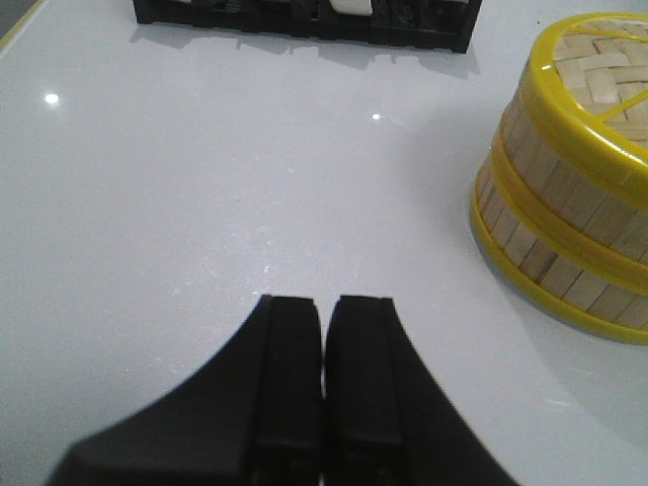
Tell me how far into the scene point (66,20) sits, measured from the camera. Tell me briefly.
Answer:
Depth: 0.594m.
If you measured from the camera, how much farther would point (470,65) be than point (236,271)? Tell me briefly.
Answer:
0.229m.
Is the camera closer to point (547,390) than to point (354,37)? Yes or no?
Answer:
yes
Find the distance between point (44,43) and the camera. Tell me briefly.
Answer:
About 0.560m.
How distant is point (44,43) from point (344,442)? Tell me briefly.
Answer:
It comes to 0.626m.
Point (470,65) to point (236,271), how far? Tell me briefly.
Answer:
Roughly 0.403m.
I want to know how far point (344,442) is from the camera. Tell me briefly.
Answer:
Looks like 0.071m.
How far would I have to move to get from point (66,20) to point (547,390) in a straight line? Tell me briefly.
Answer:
Roughly 0.631m in a straight line.
